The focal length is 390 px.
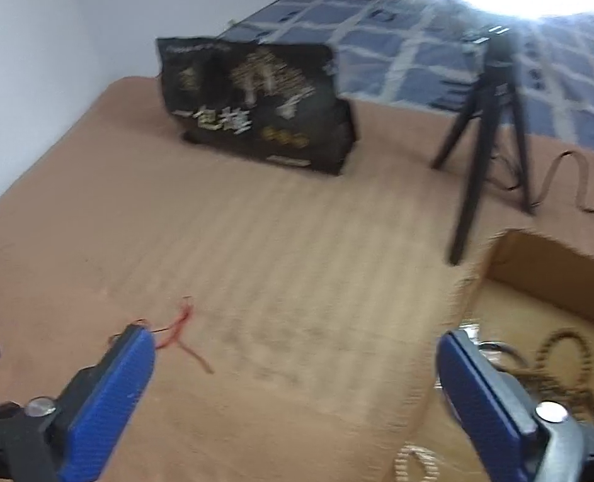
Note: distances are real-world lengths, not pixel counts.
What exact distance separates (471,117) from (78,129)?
58.2 centimetres

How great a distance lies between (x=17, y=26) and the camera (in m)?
0.40

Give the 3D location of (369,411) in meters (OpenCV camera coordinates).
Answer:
(0.052, 0.122, 0.256)

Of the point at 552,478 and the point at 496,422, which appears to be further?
the point at 496,422

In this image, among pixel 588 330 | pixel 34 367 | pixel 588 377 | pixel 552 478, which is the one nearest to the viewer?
pixel 552 478

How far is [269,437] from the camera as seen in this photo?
25.0 centimetres

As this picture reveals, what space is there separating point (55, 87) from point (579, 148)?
79.4 cm

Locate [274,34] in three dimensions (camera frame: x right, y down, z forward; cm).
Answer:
(-5.0, -45.9, 77.4)

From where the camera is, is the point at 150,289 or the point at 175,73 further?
the point at 175,73

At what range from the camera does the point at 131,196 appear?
434 millimetres

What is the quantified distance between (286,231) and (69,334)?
0.24 m

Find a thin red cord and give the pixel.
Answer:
(175,335)

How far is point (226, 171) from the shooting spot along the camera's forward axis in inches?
17.47

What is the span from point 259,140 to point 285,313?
0.21 metres

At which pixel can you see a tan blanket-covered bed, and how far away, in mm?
(278,236), 371 mm

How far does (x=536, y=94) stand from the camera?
0.53 metres

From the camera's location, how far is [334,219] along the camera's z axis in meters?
0.38

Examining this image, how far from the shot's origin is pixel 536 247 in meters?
0.26

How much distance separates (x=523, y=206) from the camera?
35.7 centimetres
